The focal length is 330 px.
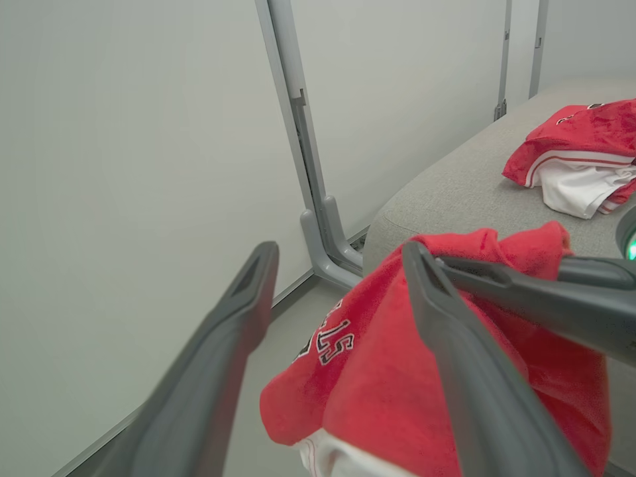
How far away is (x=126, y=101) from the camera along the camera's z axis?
0.489 m

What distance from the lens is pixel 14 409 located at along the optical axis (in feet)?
1.684

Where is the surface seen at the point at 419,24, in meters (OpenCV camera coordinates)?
(0.285, -0.607, 0.861)

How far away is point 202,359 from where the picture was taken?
0.231 ft

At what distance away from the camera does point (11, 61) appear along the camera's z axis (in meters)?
0.397

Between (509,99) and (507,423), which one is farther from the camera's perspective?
(509,99)

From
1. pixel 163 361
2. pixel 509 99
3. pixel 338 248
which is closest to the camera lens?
pixel 163 361

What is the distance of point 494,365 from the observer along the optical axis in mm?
58

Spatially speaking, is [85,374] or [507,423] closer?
[507,423]

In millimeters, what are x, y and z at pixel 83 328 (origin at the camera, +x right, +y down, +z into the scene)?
(-374, 145, 547)

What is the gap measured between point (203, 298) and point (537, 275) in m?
0.653

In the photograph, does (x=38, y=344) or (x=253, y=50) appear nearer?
(x=38, y=344)

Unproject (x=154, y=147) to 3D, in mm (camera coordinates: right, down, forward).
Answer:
(-260, -146, 534)

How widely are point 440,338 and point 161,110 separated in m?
0.575

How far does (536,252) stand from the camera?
0.115 m

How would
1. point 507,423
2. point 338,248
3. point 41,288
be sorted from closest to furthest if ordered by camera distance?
point 507,423 < point 41,288 < point 338,248

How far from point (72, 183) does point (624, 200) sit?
2.351ft

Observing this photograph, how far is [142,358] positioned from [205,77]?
0.517 m

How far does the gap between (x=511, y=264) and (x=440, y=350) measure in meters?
0.069

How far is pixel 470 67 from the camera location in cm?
112.2

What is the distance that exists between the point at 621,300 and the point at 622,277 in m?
0.017

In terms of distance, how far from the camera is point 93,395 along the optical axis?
59.0 centimetres

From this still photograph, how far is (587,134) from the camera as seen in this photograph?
35.3 cm
